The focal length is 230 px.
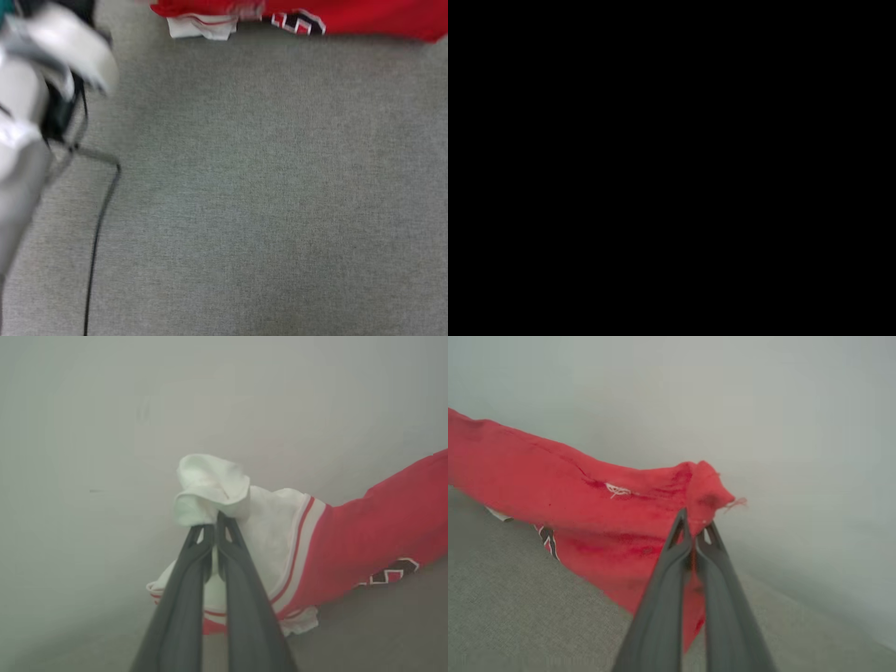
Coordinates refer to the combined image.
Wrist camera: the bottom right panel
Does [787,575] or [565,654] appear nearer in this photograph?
[565,654]

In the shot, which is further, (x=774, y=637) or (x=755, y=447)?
(x=755, y=447)

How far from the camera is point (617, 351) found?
13.09 inches

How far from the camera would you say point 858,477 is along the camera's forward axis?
26.5cm

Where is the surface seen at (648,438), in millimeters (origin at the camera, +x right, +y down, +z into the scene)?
(-39, -112, 390)

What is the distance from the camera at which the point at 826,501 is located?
0.989 feet

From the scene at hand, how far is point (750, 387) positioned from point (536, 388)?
1.359ft

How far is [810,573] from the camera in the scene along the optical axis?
0.380m

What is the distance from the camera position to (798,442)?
279 millimetres

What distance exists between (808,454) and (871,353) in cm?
11.9

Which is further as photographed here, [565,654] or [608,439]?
[608,439]

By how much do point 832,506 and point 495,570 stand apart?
16.76 inches

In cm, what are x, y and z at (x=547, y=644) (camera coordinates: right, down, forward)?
(-11.4, 12.8, 21.4)

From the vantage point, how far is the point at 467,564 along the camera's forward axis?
10.22 inches

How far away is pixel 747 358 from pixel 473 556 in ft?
1.274

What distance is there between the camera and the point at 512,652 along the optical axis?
0.205 meters

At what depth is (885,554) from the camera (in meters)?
0.296
